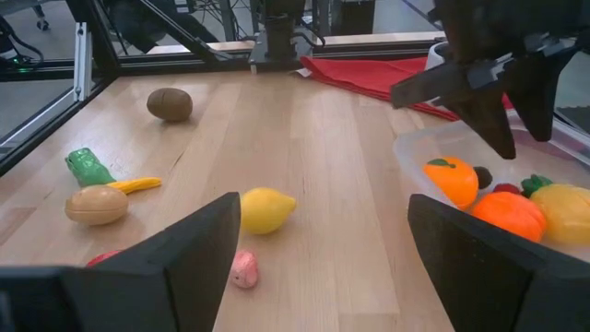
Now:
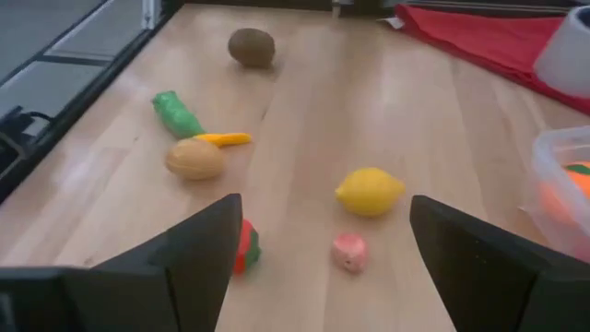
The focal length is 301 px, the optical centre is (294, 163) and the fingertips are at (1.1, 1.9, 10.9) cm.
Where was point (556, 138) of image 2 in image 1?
[411, 139]
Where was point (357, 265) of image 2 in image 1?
[245, 279]
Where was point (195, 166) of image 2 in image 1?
[96, 210]
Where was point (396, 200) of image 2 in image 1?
[288, 215]
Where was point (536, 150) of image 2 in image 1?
[395, 150]
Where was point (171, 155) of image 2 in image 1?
[70, 201]
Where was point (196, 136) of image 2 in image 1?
[104, 184]
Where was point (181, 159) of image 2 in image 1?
[80, 204]
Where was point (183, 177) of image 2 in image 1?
[87, 224]
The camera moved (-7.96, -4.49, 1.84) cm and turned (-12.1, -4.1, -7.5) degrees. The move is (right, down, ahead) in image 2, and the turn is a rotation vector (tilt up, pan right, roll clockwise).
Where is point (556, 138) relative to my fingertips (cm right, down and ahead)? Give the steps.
Match in image 1: (411, 139)
Lens distortion: small
Corrected for the turn = (411, 139) rotated by (12.1, 4.1, 7.5) degrees = (448, 90)
Shift in x = 448 − 556 = -108 px
Pixels from centre = 448 − 294 = 154 px
Depth = (focal length × move right − pixels from centre × move ahead) / shift = (301 × (-7.96) − 154 × 1.84) / (-108) = (-2395.96 − 283.36) / (-108) = -2679.32 / (-108) = 24.8 cm
Right of the camera ≈ 21.9 cm
Down from the camera ≈ -2.1 cm
Offset = (right, down, depth) − fingertips = (21.9, -2.1, 24.8) − (1.1, 1.9, 10.9) = (20.8, -4.0, 13.9) cm
Between the fingers? no
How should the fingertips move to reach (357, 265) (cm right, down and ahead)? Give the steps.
Match in image 1: (245, 279)
Lens distortion: small
Corrected for the turn = (245, 279) rotated by (12.1, 4.1, 7.5) degrees = (259, 204)
Shift in x = 259 − 357 = -98 px
Pixels from centre = 259 − 294 = -35 px
Depth = (focal length × move right − pixels from centre × move ahead) / shift = (301 × (-7.96) − (-35) × 1.84) / (-98) = (-2395.96 − (-64.4)) / (-98) = -2331.56 / (-98) = 23.8 cm
Right of the camera = (x − centre x) × depth / focal length = (357 − 294) × 23.8 / 301 = 5.0 cm
Down from the camera = (y − centre y) × depth / focal length = (265 − 163) × 23.8 / 301 = 8.1 cm
Offset = (right, down, depth) − fingertips = (5.0, 8.1, 23.8) − (1.1, 1.9, 10.9) = (3.9, 6.2, 12.9) cm
Between the fingers? no
